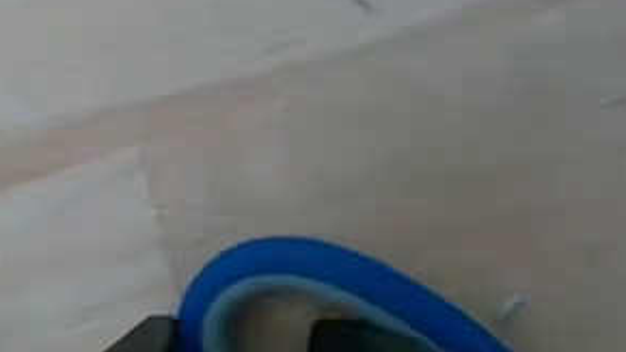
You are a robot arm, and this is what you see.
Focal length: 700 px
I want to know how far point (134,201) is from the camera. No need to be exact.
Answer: around 10 centimeters
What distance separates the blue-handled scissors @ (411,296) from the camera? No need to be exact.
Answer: around 9 centimeters
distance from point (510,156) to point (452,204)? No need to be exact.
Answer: around 1 centimeter
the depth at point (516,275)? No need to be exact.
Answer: around 9 centimeters
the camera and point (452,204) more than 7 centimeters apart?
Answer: yep
